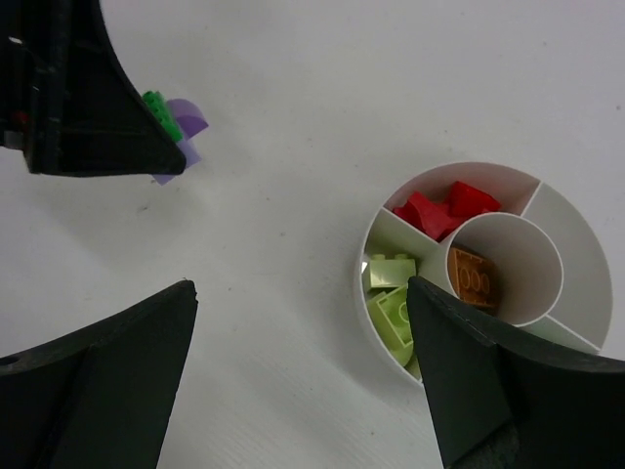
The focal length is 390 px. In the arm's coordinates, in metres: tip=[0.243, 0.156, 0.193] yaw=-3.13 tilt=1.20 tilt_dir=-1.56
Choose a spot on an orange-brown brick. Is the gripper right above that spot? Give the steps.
Orange-brown brick: at (472, 273)
Where the gripper would land: (313, 329)
Gap right in the picture: about 0.101 m
Gap up in the picture: about 0.025 m
Picture right, in the arm's axes = (cos(yaw), sin(yaw)) = (cos(-3.13), sin(-3.13)) = (-1.000, -0.012)
Picture up, in the arm's axes = (-sin(yaw), cos(yaw)) = (0.012, -1.000)
Move = gap right * picture right + gap up * picture up = 0.101 * (-1.000, -0.012) + 0.025 * (0.012, -1.000) = (-0.101, -0.026) m
Target = tip + move = (0.243, 0.156) + (-0.101, -0.026) = (0.142, 0.130) m
Distance to move = sqrt((-0.101)^2 + (-0.026)^2) = 0.104 m
Lined up (within 0.02 m)? 0.104 >= 0.02, so no
